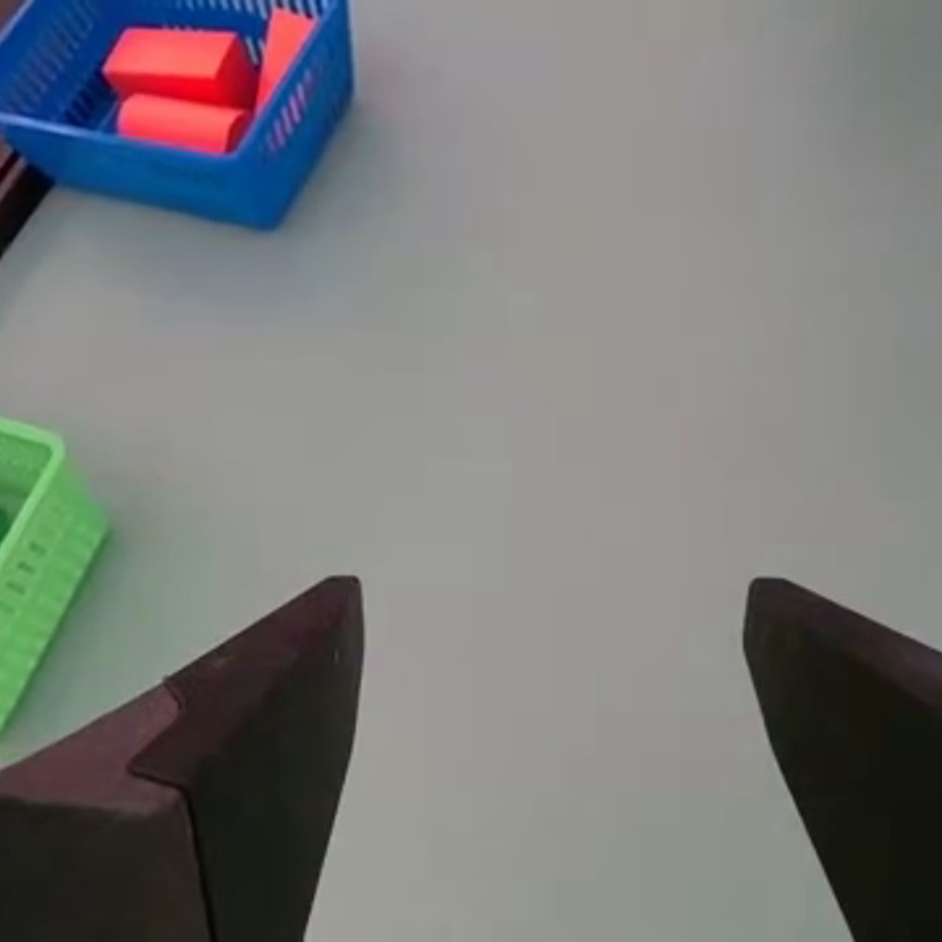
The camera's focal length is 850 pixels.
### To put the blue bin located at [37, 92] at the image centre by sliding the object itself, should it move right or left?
Right.

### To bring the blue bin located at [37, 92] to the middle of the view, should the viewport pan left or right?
Left.

